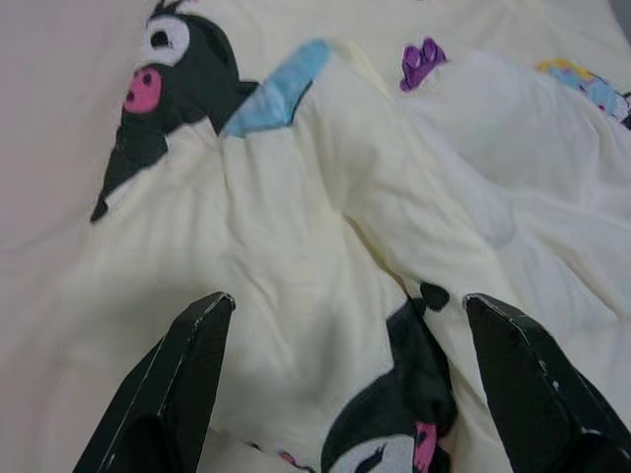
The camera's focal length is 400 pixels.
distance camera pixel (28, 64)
Roughly 13.4 in from the viewpoint.
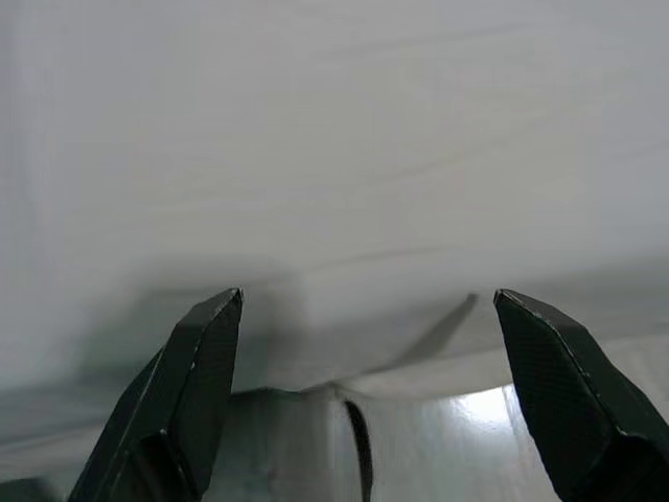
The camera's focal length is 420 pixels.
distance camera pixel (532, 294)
Roughly 4.6 in from the viewpoint.
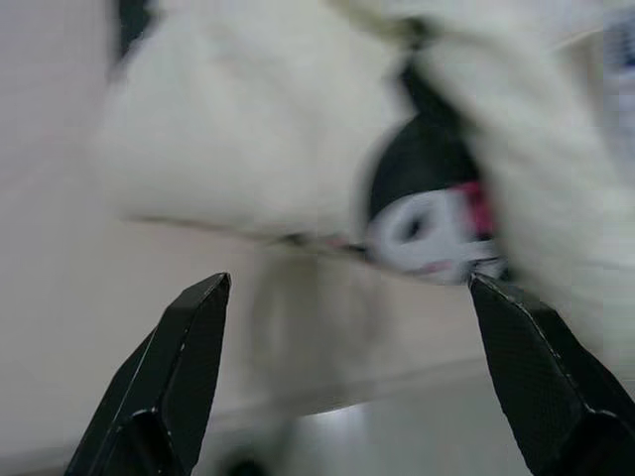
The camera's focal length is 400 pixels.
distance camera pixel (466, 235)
Roughly 8.9 in from the viewpoint.
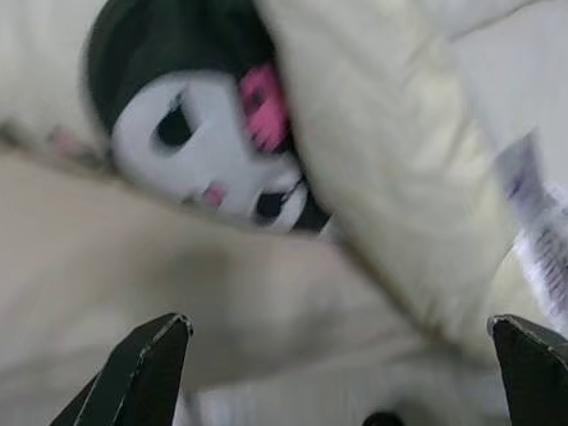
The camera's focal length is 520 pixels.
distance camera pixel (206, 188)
Roughly 10.0 in from the viewpoint.
